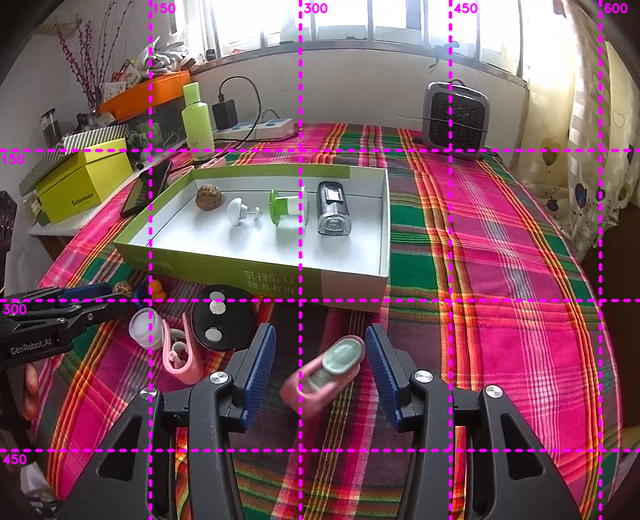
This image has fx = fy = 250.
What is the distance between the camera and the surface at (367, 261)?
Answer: 0.188 meters
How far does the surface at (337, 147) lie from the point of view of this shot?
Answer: 0.378 meters
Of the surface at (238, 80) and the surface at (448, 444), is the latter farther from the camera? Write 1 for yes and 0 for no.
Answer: 0
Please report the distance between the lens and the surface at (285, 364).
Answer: 0.138 meters
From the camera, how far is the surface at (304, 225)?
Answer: 0.224 meters
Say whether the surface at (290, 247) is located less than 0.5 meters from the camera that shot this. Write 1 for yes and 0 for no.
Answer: 1
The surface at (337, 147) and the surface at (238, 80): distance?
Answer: 0.427 meters
